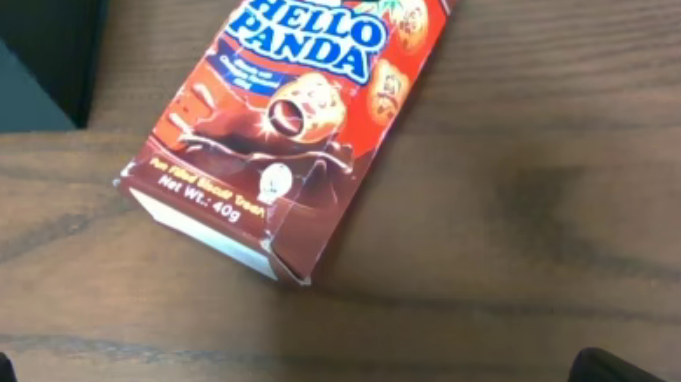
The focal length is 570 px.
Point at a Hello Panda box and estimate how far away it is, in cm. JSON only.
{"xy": [247, 170], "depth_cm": 17.8}
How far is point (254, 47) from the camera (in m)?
0.20
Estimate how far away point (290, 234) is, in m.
0.17
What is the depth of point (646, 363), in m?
0.19
